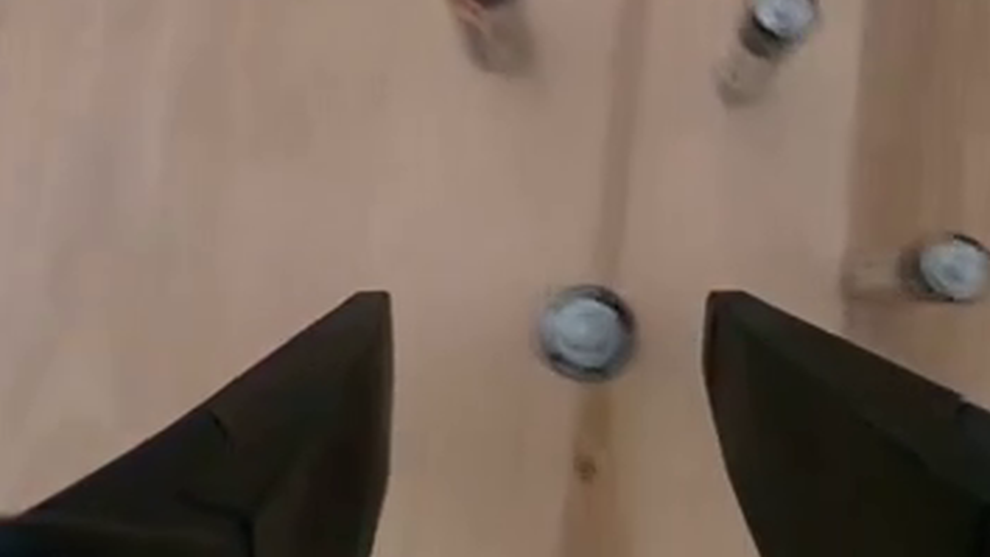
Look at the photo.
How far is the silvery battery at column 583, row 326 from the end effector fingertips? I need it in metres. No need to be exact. 0.02 metres
